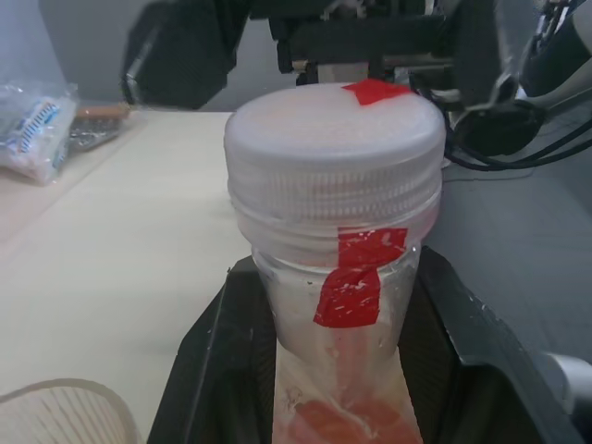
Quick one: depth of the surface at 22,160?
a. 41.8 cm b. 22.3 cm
a

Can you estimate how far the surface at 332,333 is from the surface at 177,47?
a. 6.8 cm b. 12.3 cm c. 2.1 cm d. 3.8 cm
a

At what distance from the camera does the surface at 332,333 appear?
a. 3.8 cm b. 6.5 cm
b

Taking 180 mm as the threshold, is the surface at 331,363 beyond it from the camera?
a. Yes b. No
b

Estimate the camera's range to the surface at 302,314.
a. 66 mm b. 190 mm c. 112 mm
a

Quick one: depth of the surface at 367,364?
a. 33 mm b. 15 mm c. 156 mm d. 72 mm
d

